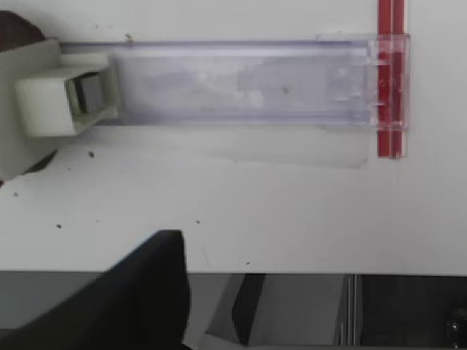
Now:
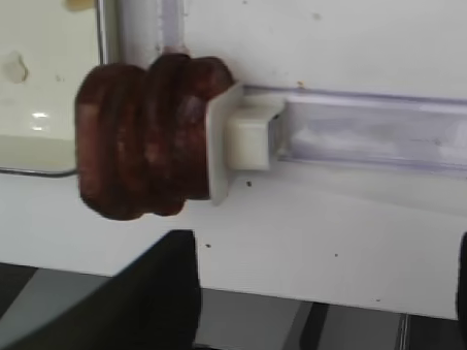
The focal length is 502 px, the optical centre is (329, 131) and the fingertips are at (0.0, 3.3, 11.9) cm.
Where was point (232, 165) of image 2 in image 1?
[29, 133]
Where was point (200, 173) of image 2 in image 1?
out of view
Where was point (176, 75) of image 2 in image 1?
out of view
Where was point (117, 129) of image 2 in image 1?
out of view
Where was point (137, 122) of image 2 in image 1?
out of view
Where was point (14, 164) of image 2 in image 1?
out of view
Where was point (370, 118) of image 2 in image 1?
[211, 69]
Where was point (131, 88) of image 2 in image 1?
out of view
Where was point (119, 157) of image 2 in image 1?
out of view
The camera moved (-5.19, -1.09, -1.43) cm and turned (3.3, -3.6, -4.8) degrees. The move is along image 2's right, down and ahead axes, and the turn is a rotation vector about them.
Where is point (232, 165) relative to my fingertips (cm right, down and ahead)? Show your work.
Match in image 1: (29, 133)
Lens distortion: small
Without the rotation = (29, 133) rotated by (-3.3, 3.6, 4.8) degrees = (70, 138)
Disparity in x = 70 - 232 = -162 px
Pixels from centre = 70 - 329 = -259 px
Depth = (focal length × move right - pixels from centre × move ahead) / disparity = (502 × (-5.19) - (-259) × (-1.43)) / (-162) = (-2605.38 - 370.37) / (-162) = -2975.75 / (-162) = 18.4 cm
Right of the camera = (x - centre x) × depth / focal length = (232 - 329) × 18.4 / 502 = -3.6 cm
Down from the camera = (y - centre y) × depth / focal length = (165 - 131) × 18.4 / 502 = 1.2 cm
From the fingertips = (right, down, depth) - fingertips = (-3.6, 1.2, 18.4) - (0.0, 3.3, 11.9) = (-3.6, -2.1, 6.5) cm
Between the fingers? no
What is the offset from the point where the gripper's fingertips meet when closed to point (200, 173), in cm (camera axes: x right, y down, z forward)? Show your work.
Match in image 1: out of view, so can't triangulate
Depth ≈ 17.9 cm
Right of the camera = (x - centre x) × depth / focal length = (200 - 329) × 17.9 / 502 = -4.6 cm
Down from the camera = (y - centre y) × depth / focal length = (173 - 131) × 17.9 / 502 = 1.5 cm
From the fingertips = (right, down, depth) - fingertips = (-4.6, 1.5, 17.9) - (0.0, 3.3, 11.9) = (-4.6, -1.8, 6.0) cm
Between the fingers? no
